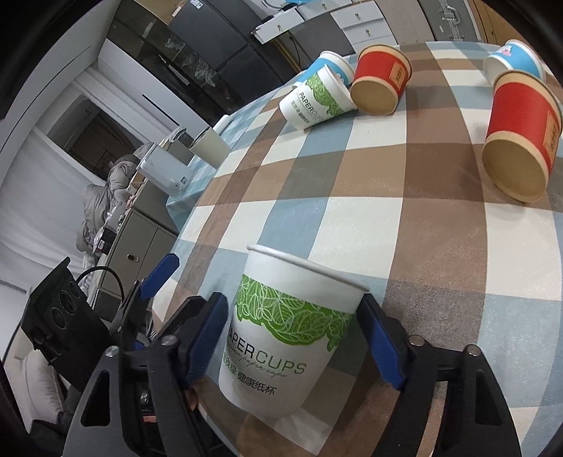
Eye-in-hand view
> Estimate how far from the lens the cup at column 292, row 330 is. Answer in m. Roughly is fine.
0.09
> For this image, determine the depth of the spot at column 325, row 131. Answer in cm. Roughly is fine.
25
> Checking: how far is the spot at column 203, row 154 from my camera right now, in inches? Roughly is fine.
19
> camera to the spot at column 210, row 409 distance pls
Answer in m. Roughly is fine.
0.15
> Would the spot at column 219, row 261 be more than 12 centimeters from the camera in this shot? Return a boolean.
true
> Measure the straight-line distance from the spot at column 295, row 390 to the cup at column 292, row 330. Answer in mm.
36
